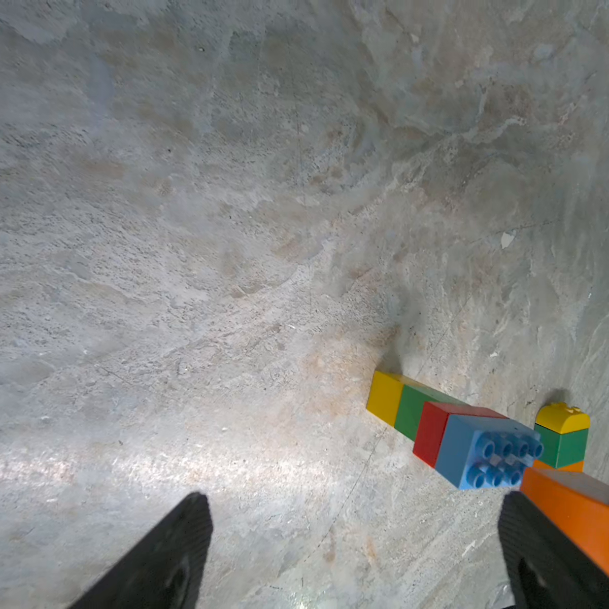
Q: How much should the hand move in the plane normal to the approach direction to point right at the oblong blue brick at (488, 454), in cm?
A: Right 7.1 cm; down 5.8 cm
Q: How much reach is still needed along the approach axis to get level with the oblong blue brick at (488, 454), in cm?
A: 6.8 cm
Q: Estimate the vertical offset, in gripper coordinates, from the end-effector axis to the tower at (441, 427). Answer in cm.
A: Down 5.8 cm
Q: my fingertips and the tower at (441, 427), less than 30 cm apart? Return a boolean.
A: True
